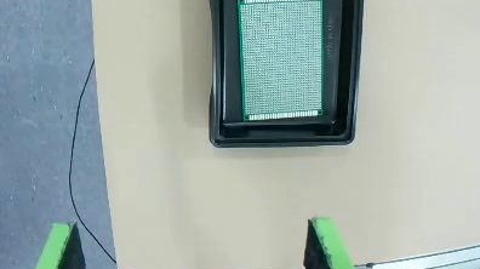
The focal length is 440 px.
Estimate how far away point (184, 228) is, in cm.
46.1
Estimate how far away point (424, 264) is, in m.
0.638
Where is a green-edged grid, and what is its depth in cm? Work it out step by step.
Position in the image: (281, 27)
Endpoints: (240, 59), (322, 55)
Size in pixels = sqrt((322 - 240)^2 + (59 - 55)^2) = 82 px
Real size: about 8.0 cm
Distance = focal length * real size / size in pixels = 440 * 8.0 / 82 = 42.9 cm
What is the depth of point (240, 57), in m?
0.406
